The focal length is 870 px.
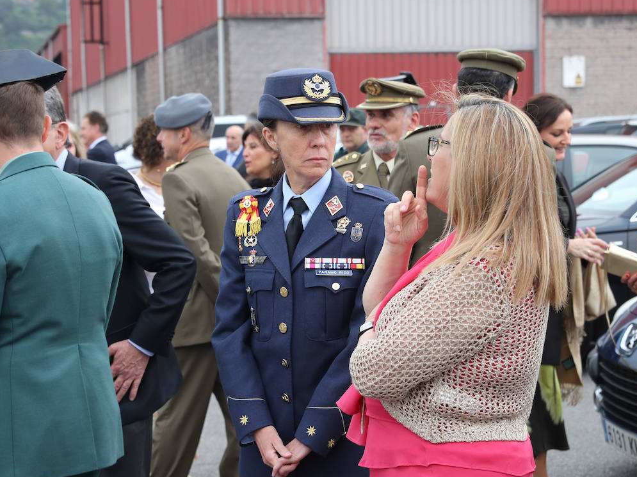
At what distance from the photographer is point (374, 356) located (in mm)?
2204

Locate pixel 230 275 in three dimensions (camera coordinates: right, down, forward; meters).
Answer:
(-0.30, 0.13, 2.93)

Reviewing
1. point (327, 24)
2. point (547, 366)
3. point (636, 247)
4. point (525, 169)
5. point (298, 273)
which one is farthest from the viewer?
point (327, 24)

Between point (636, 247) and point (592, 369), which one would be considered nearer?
point (592, 369)

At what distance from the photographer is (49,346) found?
2.41 metres

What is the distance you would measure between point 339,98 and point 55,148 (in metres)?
1.05

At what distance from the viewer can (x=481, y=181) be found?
86.7 inches

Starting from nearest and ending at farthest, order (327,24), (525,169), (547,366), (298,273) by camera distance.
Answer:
(525,169) < (298,273) < (547,366) < (327,24)

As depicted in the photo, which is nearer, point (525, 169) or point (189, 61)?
point (525, 169)

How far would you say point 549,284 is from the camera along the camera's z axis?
222cm

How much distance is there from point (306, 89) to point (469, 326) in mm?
1102

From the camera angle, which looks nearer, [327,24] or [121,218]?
[121,218]

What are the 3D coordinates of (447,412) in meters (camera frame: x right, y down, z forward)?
(0.33, 0.44, 2.21)

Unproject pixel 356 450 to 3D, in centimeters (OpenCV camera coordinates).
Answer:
(12, 68, 277)

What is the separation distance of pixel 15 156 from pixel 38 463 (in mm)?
874

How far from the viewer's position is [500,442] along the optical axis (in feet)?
7.31

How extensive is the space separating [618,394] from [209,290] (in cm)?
220

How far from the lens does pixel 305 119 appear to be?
2.86 meters

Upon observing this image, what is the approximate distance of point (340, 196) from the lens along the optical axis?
288 cm

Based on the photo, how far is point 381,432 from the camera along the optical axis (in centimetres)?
233

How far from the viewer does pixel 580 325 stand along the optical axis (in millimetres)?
4278

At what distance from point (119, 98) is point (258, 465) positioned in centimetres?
2768

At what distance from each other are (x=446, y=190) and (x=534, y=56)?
57.3 feet
